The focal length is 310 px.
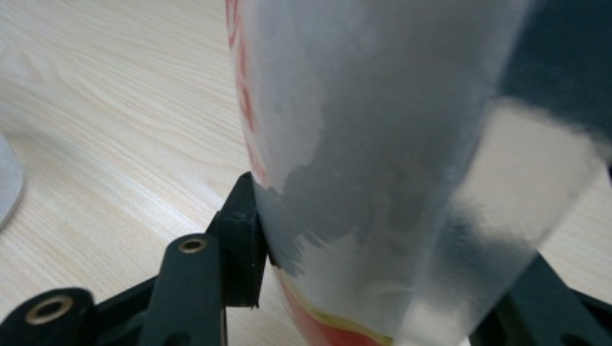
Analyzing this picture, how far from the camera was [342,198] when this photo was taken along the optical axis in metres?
0.056

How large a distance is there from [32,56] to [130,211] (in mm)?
243

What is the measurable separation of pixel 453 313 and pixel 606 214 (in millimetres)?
327

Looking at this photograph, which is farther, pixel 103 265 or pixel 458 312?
pixel 103 265

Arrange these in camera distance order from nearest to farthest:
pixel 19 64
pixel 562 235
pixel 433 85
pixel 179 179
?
pixel 433 85
pixel 179 179
pixel 562 235
pixel 19 64

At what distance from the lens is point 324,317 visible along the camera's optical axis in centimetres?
7.8

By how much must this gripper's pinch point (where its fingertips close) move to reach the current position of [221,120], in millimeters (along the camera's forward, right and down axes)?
(175, -86, -54)

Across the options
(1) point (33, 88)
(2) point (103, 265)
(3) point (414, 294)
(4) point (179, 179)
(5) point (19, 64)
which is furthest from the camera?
(5) point (19, 64)

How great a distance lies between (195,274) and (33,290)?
6.16 inches

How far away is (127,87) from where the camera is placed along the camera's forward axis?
30.2 centimetres

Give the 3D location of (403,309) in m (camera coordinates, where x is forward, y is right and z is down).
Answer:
(0.066, 0.021, 0.029)

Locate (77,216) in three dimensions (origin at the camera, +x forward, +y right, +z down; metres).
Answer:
(0.192, -0.141, 0.027)

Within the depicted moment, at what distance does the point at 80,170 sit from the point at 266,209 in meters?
0.208

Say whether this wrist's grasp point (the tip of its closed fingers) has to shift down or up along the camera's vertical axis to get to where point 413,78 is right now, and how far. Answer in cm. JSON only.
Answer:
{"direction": "up", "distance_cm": 1.9}

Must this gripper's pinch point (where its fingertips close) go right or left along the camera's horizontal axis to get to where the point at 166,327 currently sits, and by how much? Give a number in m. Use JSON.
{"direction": "left", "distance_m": 0.031}

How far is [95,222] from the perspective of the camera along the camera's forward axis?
0.191 meters

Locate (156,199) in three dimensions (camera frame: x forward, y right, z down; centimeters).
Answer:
(21.2, -10.1, 1.8)

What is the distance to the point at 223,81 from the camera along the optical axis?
33.9 centimetres

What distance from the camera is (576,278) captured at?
0.223 metres

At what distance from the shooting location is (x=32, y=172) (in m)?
0.211

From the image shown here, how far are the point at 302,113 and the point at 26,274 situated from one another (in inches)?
7.64

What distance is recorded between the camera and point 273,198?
6.9 cm

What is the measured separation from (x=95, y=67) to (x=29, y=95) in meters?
0.070

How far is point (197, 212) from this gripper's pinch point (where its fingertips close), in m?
0.128

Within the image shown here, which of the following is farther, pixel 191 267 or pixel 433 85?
pixel 191 267

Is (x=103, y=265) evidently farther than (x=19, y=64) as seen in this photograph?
No

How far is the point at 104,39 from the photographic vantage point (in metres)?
0.365
